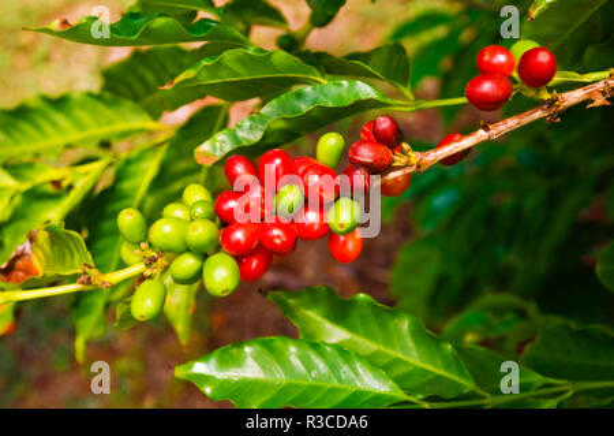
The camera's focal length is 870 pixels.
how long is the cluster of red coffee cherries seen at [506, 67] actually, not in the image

Roughly 3.3 cm.

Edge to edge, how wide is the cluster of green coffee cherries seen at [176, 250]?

Roughly 4.4 cm.

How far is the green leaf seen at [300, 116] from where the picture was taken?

Roughly 31.2 cm.

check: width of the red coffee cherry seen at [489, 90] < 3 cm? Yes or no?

Yes.

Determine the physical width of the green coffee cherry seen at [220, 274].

Roughly 1.3 cm.

